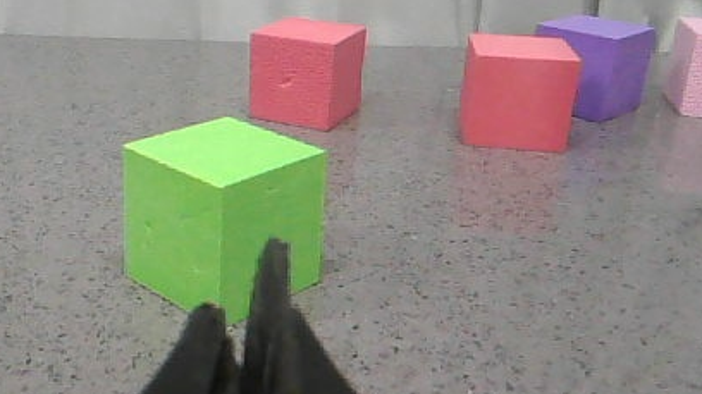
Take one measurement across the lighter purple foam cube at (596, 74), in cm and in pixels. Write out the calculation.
Physical size: about 7.6 cm
Edge pixels: (596, 18), (596, 121)
Apparent size = 121 - 18 = 103 px
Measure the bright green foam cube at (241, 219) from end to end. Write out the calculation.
Physical size: about 8.3 cm
Edge pixels: (124, 219), (322, 219)
Apparent size = 322 - 124 = 198 px
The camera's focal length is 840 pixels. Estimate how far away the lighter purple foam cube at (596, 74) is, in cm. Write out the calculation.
Distance from the camera = focal length * physical size / apparent size = 840 * 7.6 / 103 = 62.0 cm
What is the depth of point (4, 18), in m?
0.783
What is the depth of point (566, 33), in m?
0.593
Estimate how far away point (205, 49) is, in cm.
76.2
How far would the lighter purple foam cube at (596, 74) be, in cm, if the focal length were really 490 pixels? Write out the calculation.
Distance from the camera = focal length * physical size / apparent size = 490 * 7.6 / 103 = 36.2 cm
